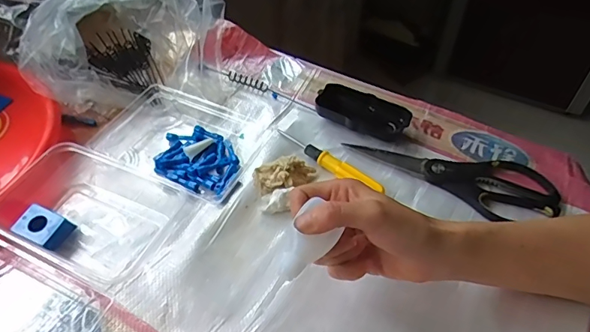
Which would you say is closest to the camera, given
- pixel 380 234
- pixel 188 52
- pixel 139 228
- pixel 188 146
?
pixel 380 234

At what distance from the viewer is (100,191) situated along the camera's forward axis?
0.473m

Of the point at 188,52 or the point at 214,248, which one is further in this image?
the point at 188,52

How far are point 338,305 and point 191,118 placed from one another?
11.13 inches

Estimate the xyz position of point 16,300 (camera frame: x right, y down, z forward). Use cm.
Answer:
(-24.6, 11.9, 39.1)

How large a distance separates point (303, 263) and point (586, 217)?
0.840 ft

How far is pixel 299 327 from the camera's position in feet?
1.233

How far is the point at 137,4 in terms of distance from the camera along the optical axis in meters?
0.609

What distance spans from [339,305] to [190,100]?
0.292 m

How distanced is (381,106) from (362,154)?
0.240 feet

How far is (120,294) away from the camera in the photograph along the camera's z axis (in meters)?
0.394

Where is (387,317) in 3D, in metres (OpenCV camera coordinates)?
(0.079, 0.129, 0.384)

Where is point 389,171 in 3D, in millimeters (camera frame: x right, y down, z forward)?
(104, 7, 498)

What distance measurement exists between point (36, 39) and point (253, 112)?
0.271 meters

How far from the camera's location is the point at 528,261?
1.189 ft

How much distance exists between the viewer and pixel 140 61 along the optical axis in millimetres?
620

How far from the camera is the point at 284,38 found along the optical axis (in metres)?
1.821

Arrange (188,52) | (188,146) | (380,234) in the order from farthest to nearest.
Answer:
(188,52) > (188,146) > (380,234)

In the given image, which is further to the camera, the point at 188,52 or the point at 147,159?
the point at 188,52

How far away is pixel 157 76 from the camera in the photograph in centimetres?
59.6

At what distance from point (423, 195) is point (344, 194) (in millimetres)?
150

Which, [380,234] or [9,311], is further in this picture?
[9,311]

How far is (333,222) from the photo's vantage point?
1.058ft
